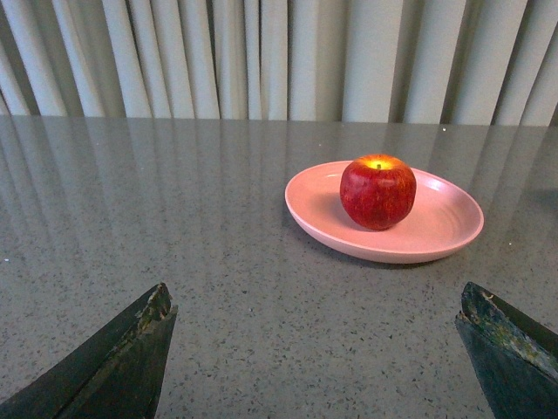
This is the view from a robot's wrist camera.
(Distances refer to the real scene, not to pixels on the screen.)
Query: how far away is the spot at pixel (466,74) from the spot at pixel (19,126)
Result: 87.3 centimetres
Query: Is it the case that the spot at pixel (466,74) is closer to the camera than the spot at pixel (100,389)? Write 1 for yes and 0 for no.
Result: 0
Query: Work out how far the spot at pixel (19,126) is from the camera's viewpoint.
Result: 66.0 centimetres
